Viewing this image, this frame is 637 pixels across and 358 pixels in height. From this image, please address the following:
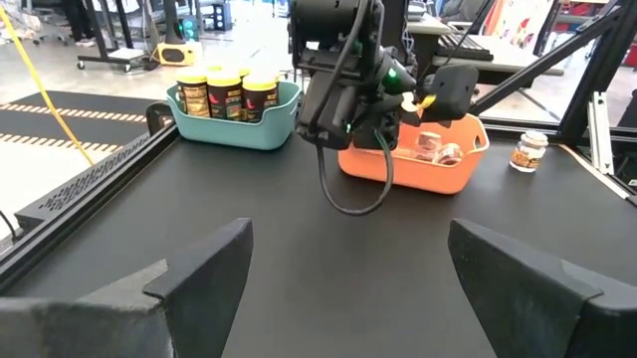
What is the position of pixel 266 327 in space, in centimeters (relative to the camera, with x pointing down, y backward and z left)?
(12.3, -27.1, 4.6)

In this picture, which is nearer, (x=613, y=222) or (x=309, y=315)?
(x=309, y=315)

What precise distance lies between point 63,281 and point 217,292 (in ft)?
1.019

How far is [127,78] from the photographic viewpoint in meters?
3.452

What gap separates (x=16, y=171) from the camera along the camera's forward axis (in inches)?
74.71

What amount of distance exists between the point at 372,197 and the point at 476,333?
0.680 ft

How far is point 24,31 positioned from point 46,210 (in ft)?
16.178

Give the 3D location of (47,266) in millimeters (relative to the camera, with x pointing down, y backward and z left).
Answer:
(81, -309, 265)

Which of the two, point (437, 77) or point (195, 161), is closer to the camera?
point (437, 77)

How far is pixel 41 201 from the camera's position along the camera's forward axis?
819mm

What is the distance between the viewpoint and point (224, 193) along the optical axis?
42.8 cm

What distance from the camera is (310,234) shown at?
0.373 metres

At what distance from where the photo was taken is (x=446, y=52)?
916 millimetres

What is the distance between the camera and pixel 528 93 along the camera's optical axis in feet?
11.229

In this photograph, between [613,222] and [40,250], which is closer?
[40,250]

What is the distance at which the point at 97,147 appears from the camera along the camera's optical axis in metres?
2.170

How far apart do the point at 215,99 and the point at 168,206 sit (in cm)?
19.5

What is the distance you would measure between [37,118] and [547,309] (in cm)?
337.9

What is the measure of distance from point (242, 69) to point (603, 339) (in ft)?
1.806

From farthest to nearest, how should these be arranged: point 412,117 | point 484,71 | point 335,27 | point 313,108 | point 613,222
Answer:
1. point 484,71
2. point 613,222
3. point 412,117
4. point 313,108
5. point 335,27

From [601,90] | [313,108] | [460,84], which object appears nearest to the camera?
[313,108]

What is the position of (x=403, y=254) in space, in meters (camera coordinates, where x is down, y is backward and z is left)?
(0.079, -0.354, -0.090)

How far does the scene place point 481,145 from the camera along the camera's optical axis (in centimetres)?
45.1
